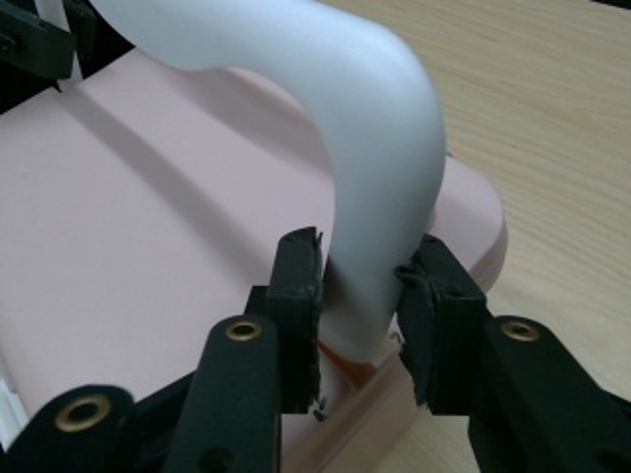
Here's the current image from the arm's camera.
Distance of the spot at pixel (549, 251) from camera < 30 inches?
yes
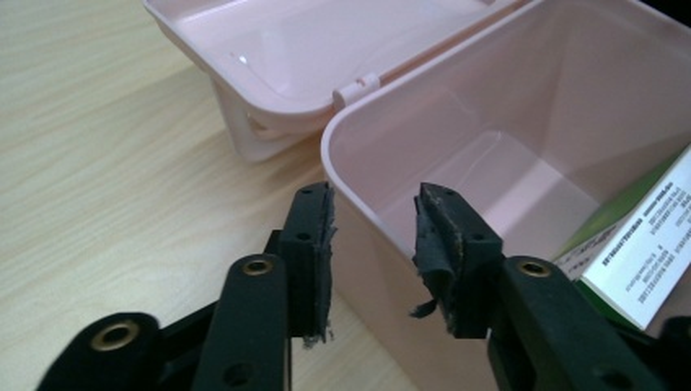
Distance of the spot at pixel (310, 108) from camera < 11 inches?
yes
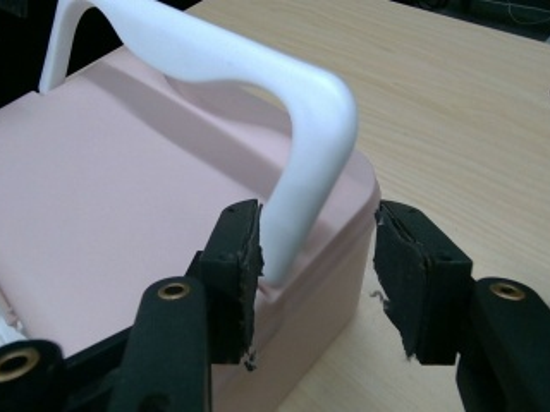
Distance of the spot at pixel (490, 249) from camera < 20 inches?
yes
